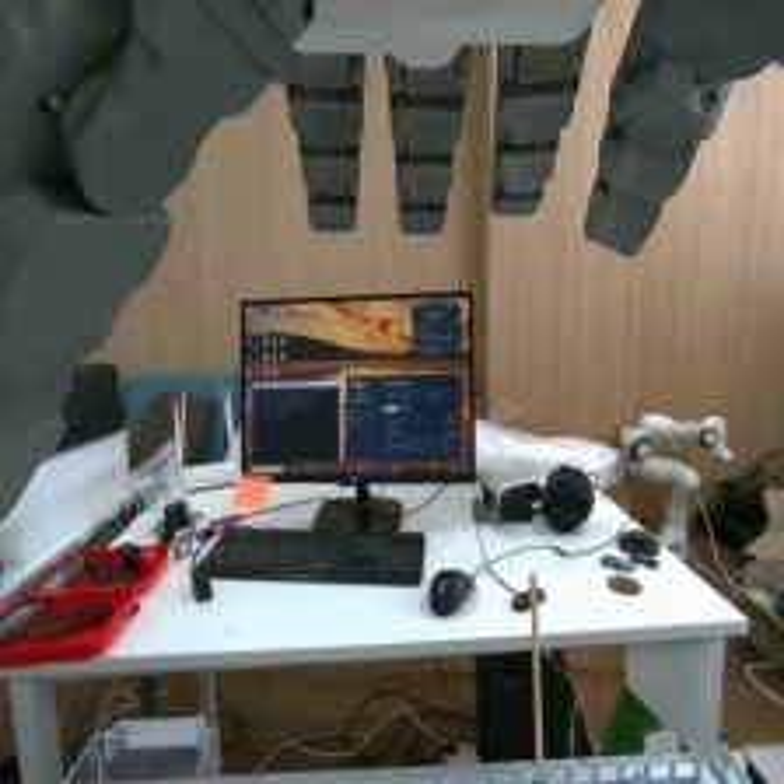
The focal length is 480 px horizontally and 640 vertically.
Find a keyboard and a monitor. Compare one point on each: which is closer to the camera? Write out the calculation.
Keyboard: pixel (239, 554), depth: about 93.7 cm
Monitor: pixel (344, 390), depth: about 106.3 cm
Depths: 93.7 < 106.3
Answer: keyboard
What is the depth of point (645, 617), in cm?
75.2
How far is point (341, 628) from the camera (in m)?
0.751
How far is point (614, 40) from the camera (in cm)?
241.2
